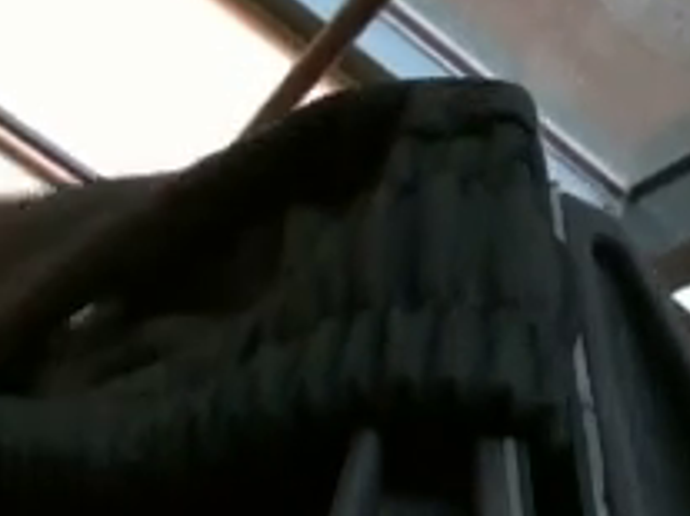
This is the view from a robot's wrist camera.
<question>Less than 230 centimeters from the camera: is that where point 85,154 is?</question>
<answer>yes</answer>
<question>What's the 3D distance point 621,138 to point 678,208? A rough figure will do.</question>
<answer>0.24 meters</answer>
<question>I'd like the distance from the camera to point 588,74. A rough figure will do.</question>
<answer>1.46 meters</answer>
